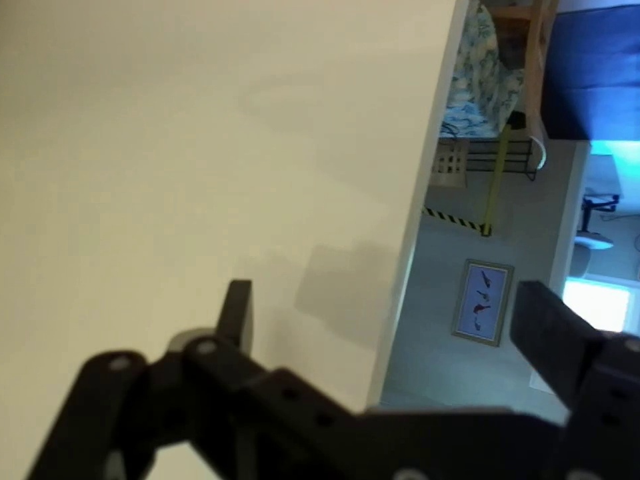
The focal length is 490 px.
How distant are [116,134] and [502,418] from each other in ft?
0.845

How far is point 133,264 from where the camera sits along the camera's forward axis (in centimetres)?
24.5

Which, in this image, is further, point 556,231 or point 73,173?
point 556,231

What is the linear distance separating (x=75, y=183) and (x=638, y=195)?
4891 millimetres

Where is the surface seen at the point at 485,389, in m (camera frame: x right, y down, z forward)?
(1.365, 1.245, 4.142)

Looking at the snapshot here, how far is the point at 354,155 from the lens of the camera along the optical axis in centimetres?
18.4

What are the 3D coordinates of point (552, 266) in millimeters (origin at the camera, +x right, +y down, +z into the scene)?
(1890, 215, 4102)

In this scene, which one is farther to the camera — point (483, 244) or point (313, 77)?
point (483, 244)

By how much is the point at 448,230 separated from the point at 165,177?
14.890 ft

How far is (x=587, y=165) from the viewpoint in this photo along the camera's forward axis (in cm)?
431.7

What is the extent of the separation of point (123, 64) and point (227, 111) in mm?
108

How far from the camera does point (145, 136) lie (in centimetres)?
26.2

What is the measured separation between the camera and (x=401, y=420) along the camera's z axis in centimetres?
9.2

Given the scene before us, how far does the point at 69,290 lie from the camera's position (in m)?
0.272

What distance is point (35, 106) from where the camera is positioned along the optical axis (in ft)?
1.142

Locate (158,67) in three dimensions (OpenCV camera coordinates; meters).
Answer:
(-0.091, -0.097, 0.269)

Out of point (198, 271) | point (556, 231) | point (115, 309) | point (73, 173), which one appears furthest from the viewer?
point (556, 231)

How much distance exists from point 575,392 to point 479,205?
451.6cm

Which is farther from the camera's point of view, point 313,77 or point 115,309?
point 115,309

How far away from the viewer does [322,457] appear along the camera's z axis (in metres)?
0.076

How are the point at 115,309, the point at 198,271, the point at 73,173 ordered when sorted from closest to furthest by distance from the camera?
1. the point at 198,271
2. the point at 115,309
3. the point at 73,173

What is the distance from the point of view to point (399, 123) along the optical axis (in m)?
0.176

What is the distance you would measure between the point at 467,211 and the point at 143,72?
4.428 meters
